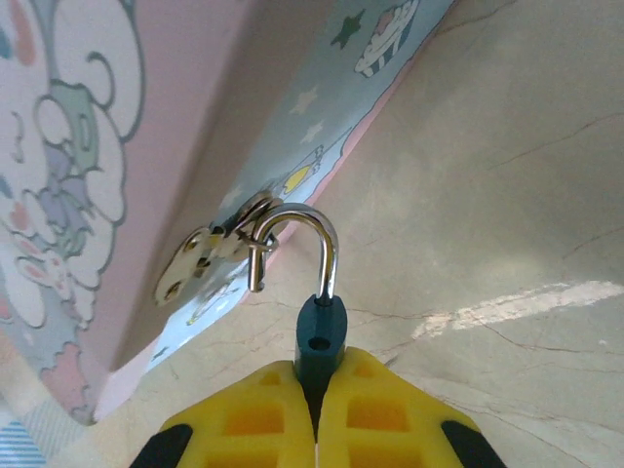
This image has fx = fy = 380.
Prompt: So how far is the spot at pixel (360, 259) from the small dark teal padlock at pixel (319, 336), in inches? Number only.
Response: 2.2

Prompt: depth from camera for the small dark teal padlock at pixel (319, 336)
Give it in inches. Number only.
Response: 3.2

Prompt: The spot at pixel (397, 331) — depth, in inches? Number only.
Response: 5.3

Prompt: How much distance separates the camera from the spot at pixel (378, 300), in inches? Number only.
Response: 5.3

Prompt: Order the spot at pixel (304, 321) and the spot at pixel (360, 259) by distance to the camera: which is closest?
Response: spot at pixel (304, 321)

